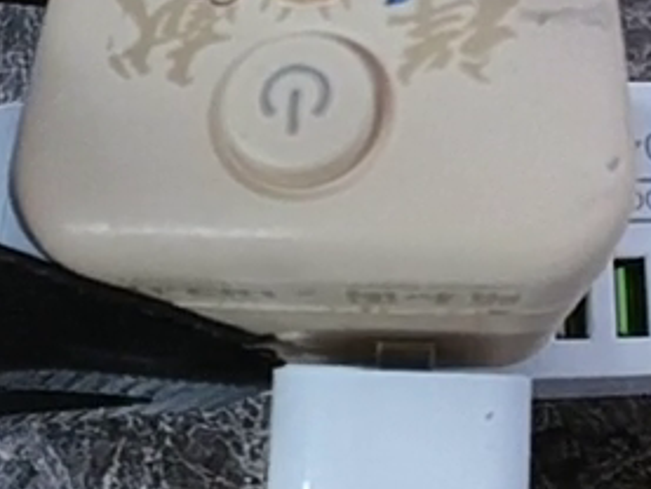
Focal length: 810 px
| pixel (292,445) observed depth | 76 mm |
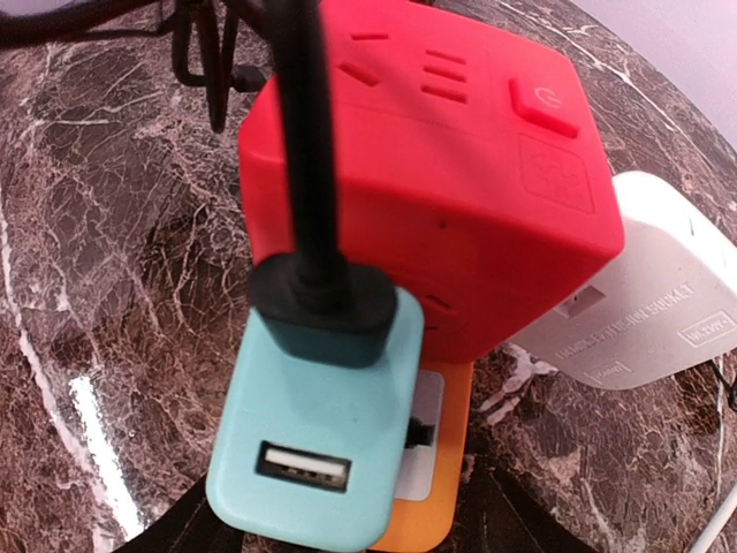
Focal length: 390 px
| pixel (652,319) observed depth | 85 mm |
